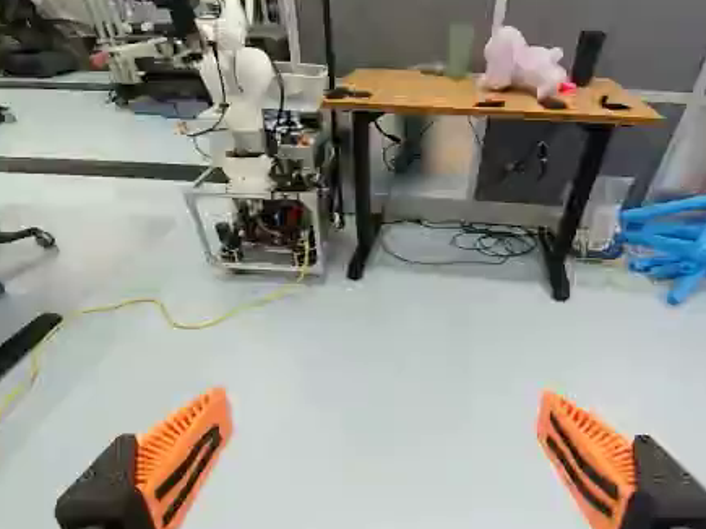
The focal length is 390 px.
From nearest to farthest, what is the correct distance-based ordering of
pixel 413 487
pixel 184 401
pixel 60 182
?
pixel 413 487
pixel 184 401
pixel 60 182

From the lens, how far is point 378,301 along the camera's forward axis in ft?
5.219

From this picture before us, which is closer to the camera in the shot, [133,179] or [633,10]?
[633,10]

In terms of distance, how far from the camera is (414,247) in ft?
6.303

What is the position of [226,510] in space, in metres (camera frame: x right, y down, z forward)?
(-0.318, 0.614, 0.919)

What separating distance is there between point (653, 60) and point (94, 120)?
4.183 m

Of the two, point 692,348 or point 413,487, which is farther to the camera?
point 692,348

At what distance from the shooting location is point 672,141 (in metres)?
1.664

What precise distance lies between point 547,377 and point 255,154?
1282 mm

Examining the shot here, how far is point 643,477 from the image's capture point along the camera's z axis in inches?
4.27

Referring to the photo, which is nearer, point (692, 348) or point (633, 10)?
point (692, 348)

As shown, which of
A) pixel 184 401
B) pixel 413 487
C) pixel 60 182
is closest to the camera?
pixel 413 487

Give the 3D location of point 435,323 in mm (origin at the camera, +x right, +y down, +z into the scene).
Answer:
(318, 228, 1460)

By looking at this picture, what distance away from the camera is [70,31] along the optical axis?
5909mm

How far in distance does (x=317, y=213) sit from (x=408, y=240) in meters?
0.646

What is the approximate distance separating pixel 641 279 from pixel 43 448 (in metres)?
2.264

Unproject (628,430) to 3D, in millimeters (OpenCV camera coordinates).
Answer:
(811, 484, 1024)

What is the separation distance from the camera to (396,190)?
2.081m

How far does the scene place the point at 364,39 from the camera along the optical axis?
1.701m

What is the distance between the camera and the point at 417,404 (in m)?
1.155

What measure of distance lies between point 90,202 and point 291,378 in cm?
191.4

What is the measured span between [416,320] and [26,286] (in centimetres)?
167.2

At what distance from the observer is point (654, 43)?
4.912 feet
